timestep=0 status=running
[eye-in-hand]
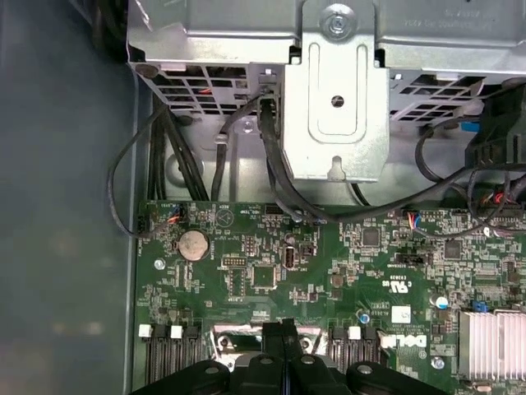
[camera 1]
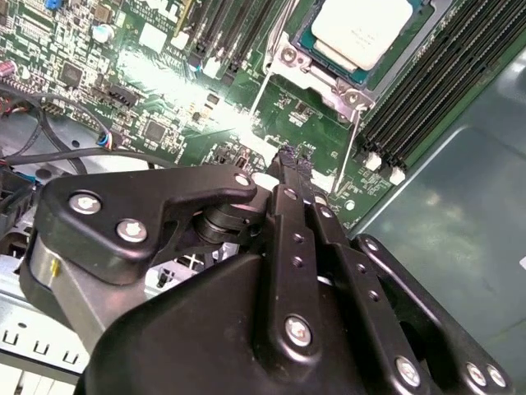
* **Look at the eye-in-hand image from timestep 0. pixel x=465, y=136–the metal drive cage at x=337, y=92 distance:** 154mm.
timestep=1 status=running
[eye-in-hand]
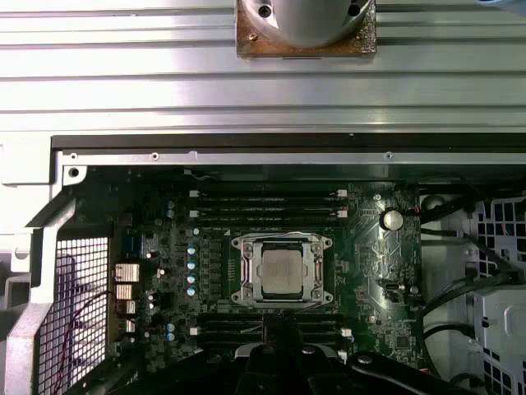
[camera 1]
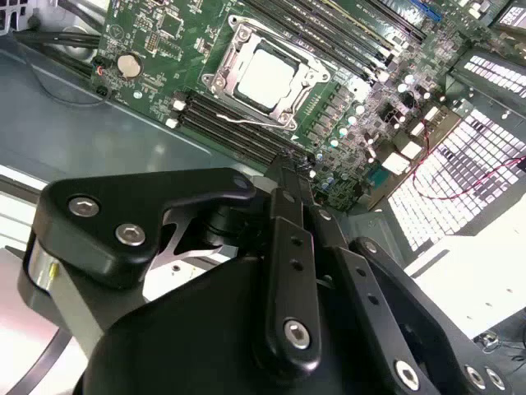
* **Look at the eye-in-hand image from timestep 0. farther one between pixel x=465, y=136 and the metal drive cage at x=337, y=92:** Pixel x=465, y=136.
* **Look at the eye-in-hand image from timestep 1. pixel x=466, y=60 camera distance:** 236mm.
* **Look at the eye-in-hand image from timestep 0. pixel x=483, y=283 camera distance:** 227mm.
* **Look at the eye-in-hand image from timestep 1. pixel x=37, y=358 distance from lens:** 197mm.
